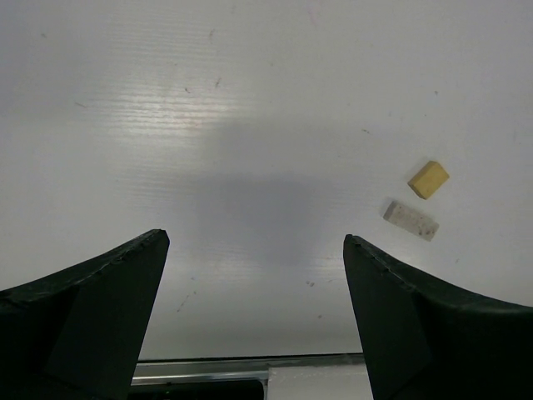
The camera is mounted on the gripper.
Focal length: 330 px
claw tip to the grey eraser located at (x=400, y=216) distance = 219 millimeters.
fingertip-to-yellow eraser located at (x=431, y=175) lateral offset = 165 millimeters to the right.
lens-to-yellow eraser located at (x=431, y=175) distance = 315 millimeters.
